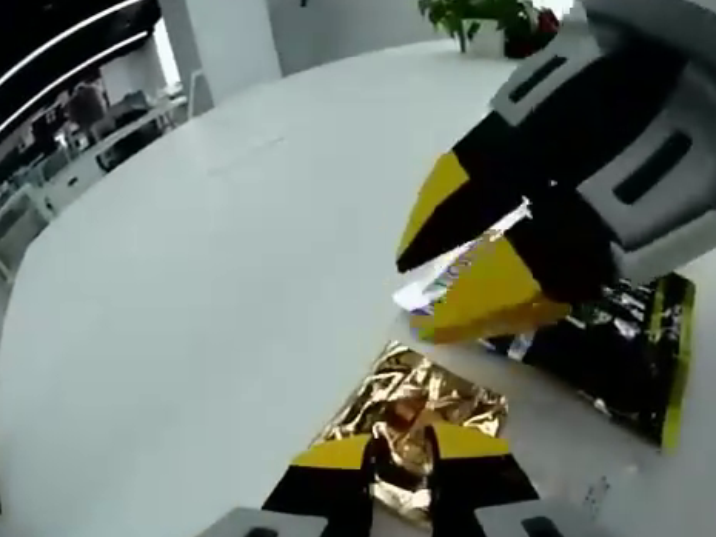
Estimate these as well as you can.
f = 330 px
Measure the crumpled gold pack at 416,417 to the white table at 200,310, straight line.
About 15 centimeters.
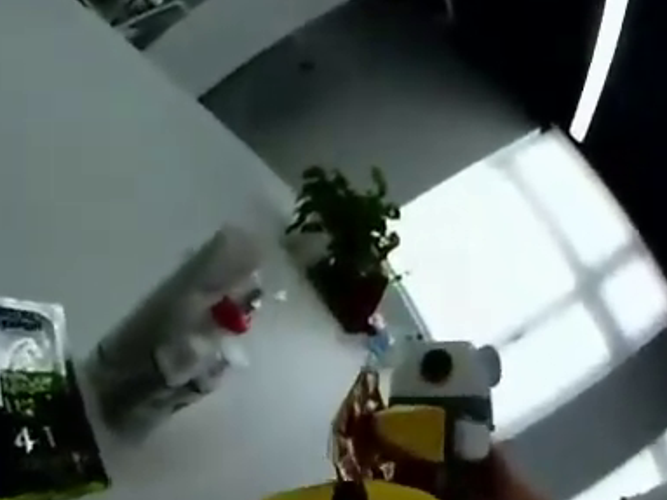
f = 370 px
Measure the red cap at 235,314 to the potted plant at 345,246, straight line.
About 79 centimeters.
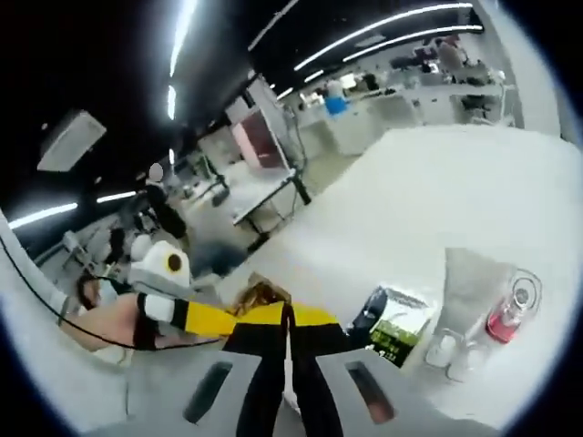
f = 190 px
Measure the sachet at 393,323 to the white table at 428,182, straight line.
About 41 centimeters.
